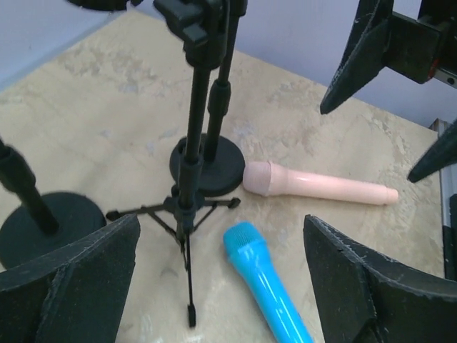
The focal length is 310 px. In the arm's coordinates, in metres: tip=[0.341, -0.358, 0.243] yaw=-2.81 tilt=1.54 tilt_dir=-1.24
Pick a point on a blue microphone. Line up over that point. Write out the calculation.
Blue microphone: pixel (246, 248)
Where the gripper would land: (196, 334)
Error right in the image ≈ 0.046 m
Error up in the image ≈ 0.078 m
Image right, in the arm's axes = (cos(yaw), sin(yaw)) = (cos(-2.81), sin(-2.81)) = (-0.946, -0.326)
Image up, in the arm's axes = (-sin(yaw), cos(yaw)) = (0.326, -0.946)
Move = error right × image right + error up × image up = 0.046 × (-0.946, -0.326) + 0.078 × (0.326, -0.946) = (-0.018, -0.089) m
Target = tip + move = (0.341, -0.358) + (-0.018, -0.089) = (0.323, -0.447) m
Distance to move = √((-0.018)² + (-0.089)²) = 0.091 m
Lined up already (within 0.02 m)? 0.091 ≥ 0.02, so no
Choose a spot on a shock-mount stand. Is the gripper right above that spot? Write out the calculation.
Shock-mount stand: pixel (200, 19)
Where the gripper would land: (196, 334)
Error right in the image ≈ -0.019 m
Error up in the image ≈ 0.076 m
Image right, in the arm's axes = (cos(yaw), sin(yaw)) = (cos(-2.81), sin(-2.81)) = (-0.946, -0.326)
Image up, in the arm's axes = (-sin(yaw), cos(yaw)) = (0.326, -0.946)
Move = error right × image right + error up × image up = -0.019 × (-0.946, -0.326) + 0.076 × (0.326, -0.946) = (0.043, -0.066) m
Target = tip + move = (0.341, -0.358) + (0.043, -0.066) = (0.384, -0.424) m
Distance to move = √(0.043² + (-0.066)²) = 0.079 m
Lined up (within 0.02 m)? 0.079 ≥ 0.02, so no
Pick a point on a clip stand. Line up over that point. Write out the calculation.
Clip stand: pixel (59, 217)
Where the gripper would land: (196, 334)
Error right in the image ≈ -0.167 m
Error up in the image ≈ 0.108 m
Image right, in the arm's axes = (cos(yaw), sin(yaw)) = (cos(-2.81), sin(-2.81)) = (-0.946, -0.326)
Image up, in the arm's axes = (-sin(yaw), cos(yaw)) = (0.326, -0.946)
Move = error right × image right + error up × image up = -0.167 × (-0.946, -0.326) + 0.108 × (0.326, -0.946) = (0.193, -0.048) m
Target = tip + move = (0.341, -0.358) + (0.193, -0.048) = (0.534, -0.406) m
Distance to move = √(0.193² + (-0.048)²) = 0.199 m
Lined up already (within 0.02 m)? 0.199 ≥ 0.02, so no
